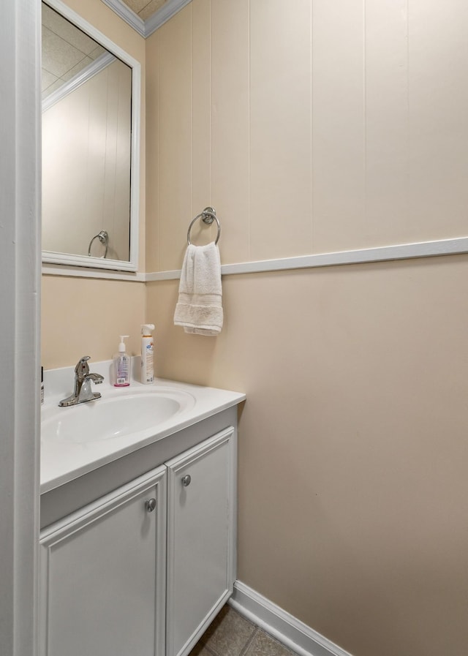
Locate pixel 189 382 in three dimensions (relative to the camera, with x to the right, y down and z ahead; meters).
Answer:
(-0.19, 0.23, 1.25)

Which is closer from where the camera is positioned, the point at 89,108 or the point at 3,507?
the point at 3,507

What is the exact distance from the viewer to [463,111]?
29.0 inches

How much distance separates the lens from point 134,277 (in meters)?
1.35

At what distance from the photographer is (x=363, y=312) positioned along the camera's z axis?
0.87 m

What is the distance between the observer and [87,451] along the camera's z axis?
65cm

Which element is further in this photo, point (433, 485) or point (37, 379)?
point (433, 485)

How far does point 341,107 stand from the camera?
0.89 metres

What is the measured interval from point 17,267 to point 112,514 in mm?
592

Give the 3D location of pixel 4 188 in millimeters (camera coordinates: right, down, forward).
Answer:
(-254, -154, 332)

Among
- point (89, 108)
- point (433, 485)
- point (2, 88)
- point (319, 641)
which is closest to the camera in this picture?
point (2, 88)

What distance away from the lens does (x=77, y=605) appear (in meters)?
0.61

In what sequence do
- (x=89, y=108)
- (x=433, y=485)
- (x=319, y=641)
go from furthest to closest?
1. (x=89, y=108)
2. (x=319, y=641)
3. (x=433, y=485)

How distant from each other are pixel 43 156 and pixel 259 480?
1.36 m

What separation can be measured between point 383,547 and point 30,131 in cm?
118

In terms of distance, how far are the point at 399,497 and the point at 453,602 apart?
0.26 m

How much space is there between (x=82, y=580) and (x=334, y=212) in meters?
1.10

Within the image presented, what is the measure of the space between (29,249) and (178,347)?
3.09 feet

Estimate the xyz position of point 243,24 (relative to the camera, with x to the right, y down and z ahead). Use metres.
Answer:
(0.04, -1.08, 1.07)

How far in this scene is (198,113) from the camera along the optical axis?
119 centimetres

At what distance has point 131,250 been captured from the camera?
1315 mm

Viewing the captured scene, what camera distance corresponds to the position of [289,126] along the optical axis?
983 millimetres
